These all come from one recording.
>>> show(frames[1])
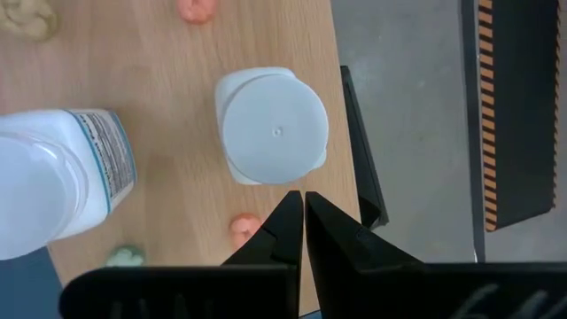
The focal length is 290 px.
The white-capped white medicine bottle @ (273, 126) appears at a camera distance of four inches.
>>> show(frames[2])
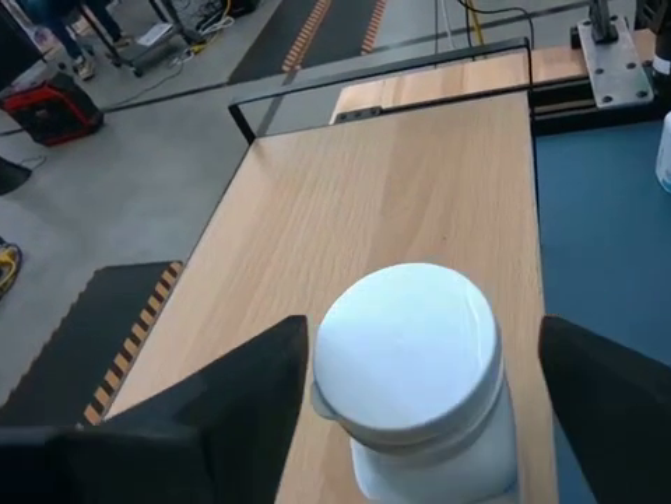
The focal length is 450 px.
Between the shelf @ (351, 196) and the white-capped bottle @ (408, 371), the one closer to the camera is the white-capped bottle.
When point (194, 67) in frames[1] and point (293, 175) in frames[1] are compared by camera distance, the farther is point (194, 67) in frames[1].
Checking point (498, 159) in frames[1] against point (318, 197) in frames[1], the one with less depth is point (318, 197) in frames[1].
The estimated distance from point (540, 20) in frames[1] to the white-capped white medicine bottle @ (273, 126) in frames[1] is eighty-one inches.
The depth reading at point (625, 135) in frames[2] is sixteen inches.
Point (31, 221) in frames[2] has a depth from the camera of one hundred ten inches.
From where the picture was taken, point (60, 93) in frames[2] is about one hundred twenty-four inches away.
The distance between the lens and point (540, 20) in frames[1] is fifty-eight inches.
